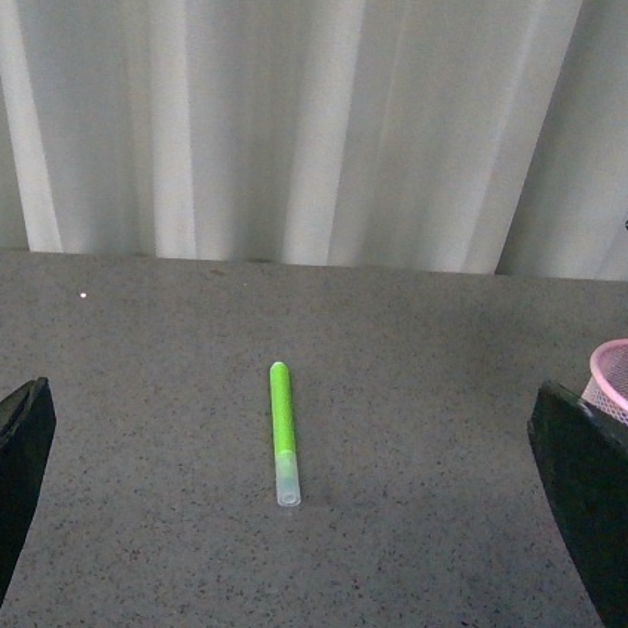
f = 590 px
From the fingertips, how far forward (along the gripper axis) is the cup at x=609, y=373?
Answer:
22.9 cm
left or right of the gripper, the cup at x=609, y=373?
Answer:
right
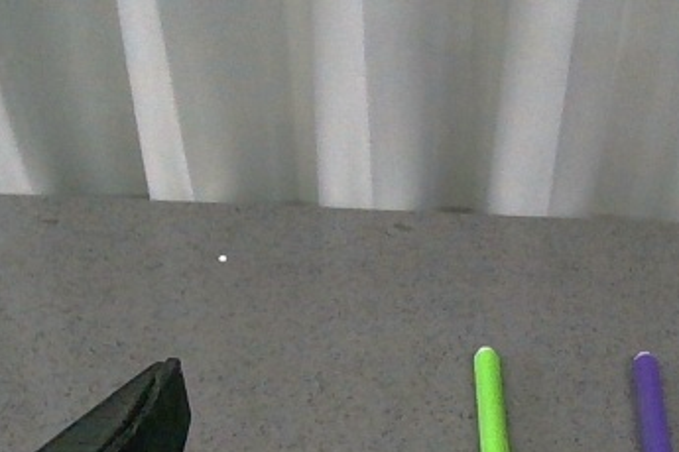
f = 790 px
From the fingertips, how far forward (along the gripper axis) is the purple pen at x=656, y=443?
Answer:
24.6 cm
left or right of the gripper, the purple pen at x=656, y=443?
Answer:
right
